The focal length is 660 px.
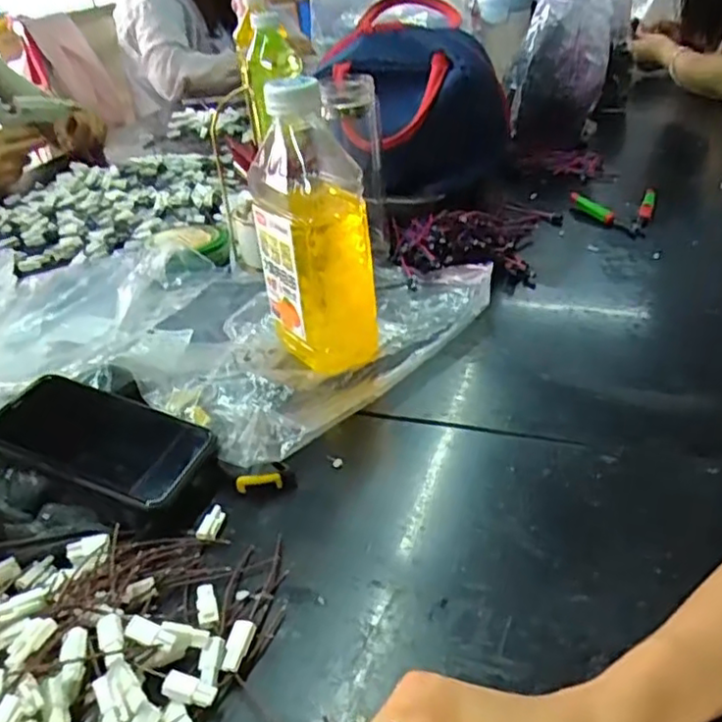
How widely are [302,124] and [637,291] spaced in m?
0.360

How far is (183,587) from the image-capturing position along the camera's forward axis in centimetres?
38.8

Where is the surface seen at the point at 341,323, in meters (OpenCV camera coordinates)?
(-0.016, -0.031, 0.544)

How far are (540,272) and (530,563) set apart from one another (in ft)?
1.231

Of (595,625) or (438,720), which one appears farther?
(595,625)

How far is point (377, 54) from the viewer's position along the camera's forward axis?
768 mm

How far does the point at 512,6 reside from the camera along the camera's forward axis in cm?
102.2

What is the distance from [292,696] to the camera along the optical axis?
0.333 m

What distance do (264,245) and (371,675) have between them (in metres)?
0.340

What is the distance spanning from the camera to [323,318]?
539mm

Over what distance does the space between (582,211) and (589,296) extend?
0.217 metres

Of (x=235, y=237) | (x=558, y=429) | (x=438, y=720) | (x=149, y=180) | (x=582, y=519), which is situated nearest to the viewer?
(x=438, y=720)

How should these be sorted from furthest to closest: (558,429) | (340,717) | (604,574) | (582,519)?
(558,429)
(582,519)
(604,574)
(340,717)

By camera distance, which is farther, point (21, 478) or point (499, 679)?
point (21, 478)

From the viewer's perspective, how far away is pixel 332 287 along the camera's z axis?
0.525 metres

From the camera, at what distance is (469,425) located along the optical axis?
0.491 metres

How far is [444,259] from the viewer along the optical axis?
674mm

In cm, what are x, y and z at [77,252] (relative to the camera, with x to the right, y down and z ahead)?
(-36.1, -13.8, 84.4)

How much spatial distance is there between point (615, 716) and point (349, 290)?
1.171ft

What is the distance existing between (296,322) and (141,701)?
11.94 inches

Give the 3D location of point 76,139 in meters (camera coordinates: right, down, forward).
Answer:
(-0.504, -0.392, 1.173)

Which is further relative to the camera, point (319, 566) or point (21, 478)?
point (21, 478)

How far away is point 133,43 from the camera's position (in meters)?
1.803
